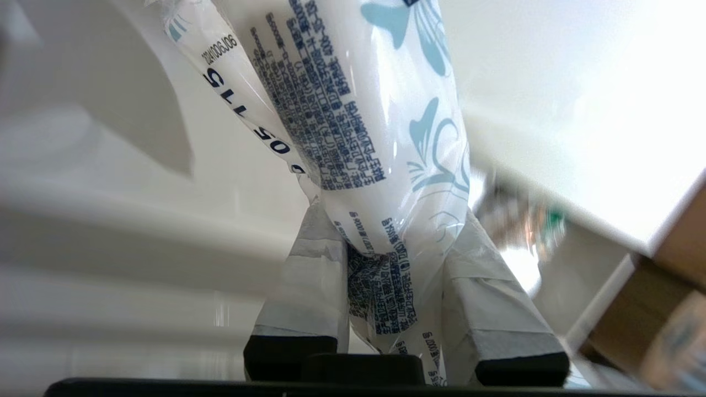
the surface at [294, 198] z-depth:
20.5 in
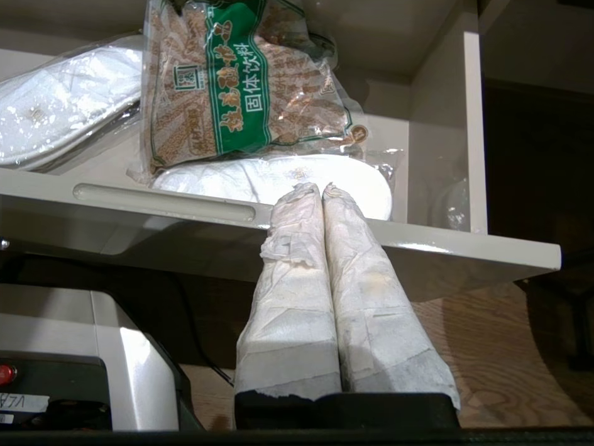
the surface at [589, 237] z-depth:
38.0 in
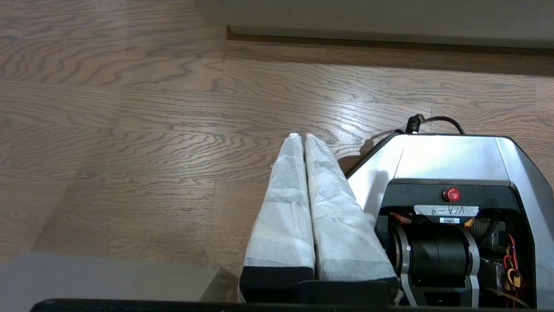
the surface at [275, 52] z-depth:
34.6 in
